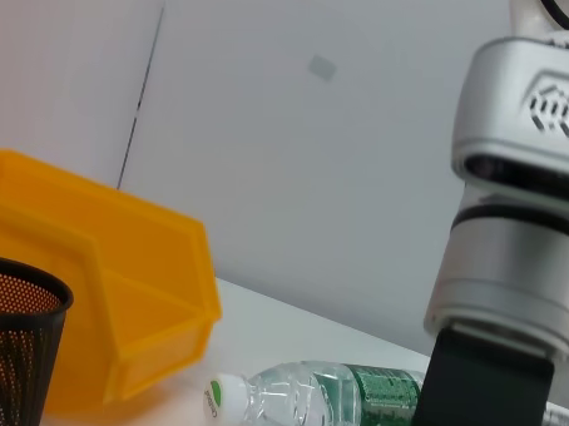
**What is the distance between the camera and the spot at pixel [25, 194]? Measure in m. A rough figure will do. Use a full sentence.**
The range from the camera to the spot at pixel [25, 194] is 0.60 m.

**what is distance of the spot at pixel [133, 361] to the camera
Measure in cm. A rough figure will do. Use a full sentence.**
The depth of the spot at pixel [133, 361] is 45 cm.

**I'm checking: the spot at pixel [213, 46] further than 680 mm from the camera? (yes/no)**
Yes

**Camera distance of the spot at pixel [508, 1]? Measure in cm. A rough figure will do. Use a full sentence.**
The spot at pixel [508, 1] lies at roughly 81 cm from the camera.

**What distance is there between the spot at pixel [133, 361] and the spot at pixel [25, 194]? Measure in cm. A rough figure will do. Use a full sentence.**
Going straight from the spot at pixel [133, 361] to the spot at pixel [25, 194] covers 22 cm.

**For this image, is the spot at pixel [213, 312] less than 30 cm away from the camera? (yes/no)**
No

